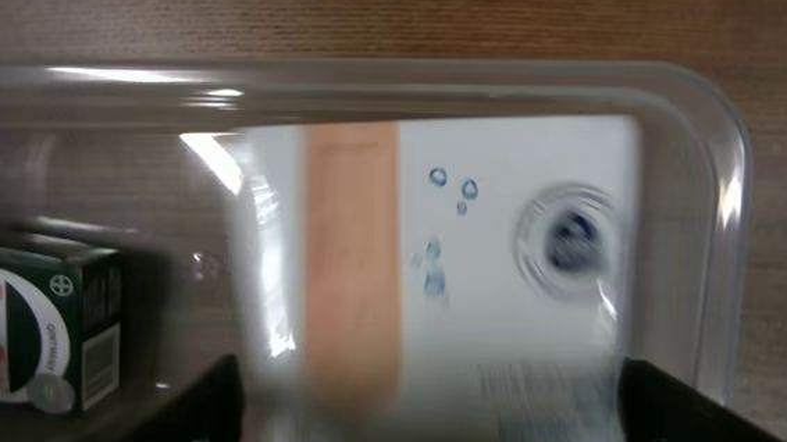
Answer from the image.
Robot, how far forward along the tool axis is the container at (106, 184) from your fingertips?
=> 103 millimetres
Robot, how far forward along the tool axis is the box at (60, 274) from your fingertips?
=> 66 millimetres
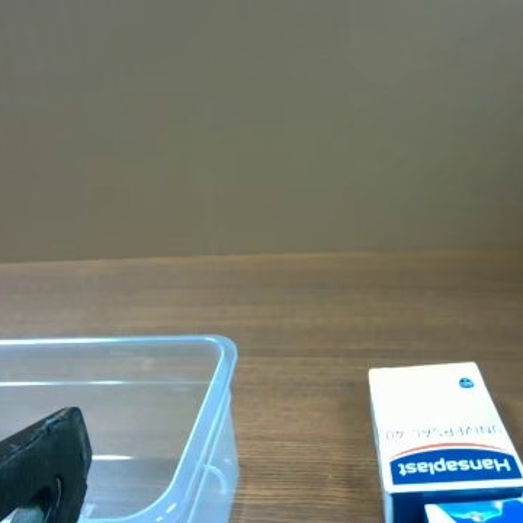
Robot, how far forward along the tool axis is the box at (445, 451) from your fingertips?
=> 136 millimetres
